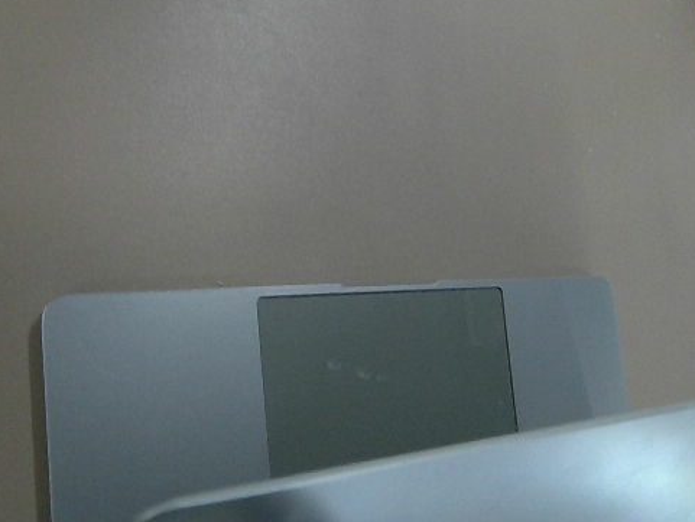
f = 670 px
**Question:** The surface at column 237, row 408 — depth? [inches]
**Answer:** 10.6in

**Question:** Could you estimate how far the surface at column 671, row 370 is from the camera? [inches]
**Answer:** 16.6in

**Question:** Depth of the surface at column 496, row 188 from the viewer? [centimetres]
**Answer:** 37.1cm

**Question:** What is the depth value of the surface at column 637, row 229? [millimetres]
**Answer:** 425mm

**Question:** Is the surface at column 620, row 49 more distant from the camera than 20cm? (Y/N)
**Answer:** Y

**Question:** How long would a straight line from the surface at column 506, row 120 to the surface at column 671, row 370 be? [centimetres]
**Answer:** 18.8cm

